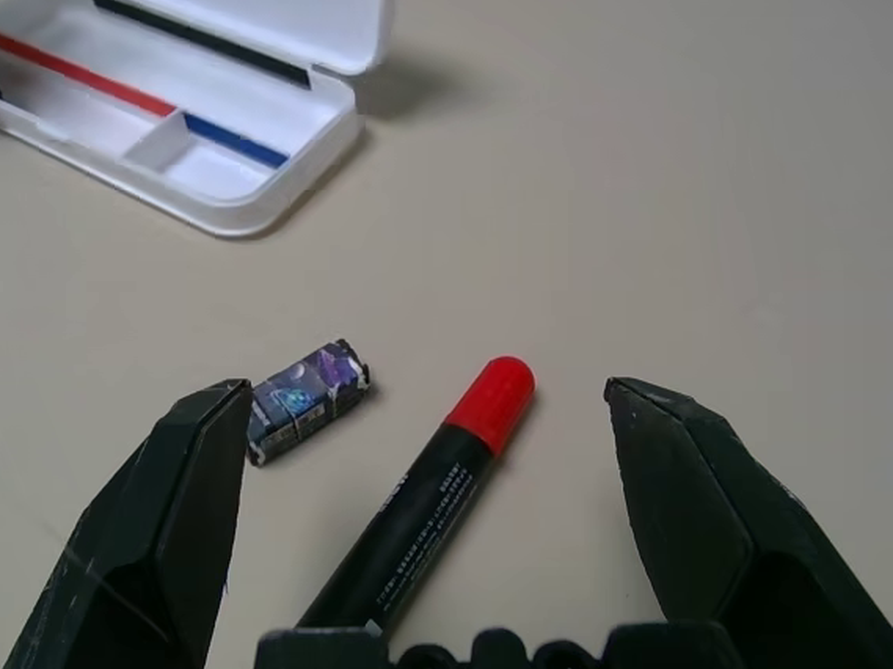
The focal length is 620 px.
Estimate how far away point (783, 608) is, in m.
0.073
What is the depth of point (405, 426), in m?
0.181
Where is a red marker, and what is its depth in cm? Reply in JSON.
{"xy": [422, 506], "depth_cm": 15.0}
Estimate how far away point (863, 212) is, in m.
0.235
